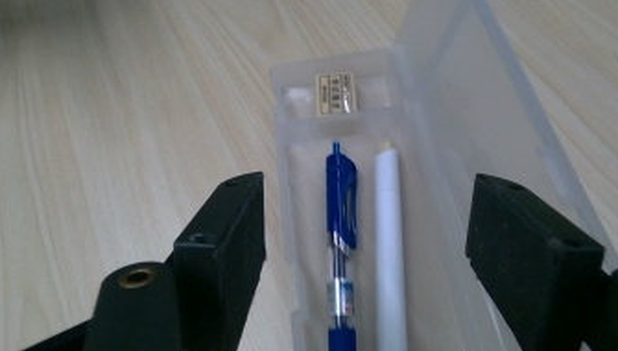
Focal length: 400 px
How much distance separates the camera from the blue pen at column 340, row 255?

186 millimetres

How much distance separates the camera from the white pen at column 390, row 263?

177 millimetres

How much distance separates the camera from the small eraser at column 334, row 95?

228 millimetres

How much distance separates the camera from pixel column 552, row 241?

68 millimetres

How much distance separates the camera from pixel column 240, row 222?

82 millimetres

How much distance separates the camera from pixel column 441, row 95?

182 millimetres

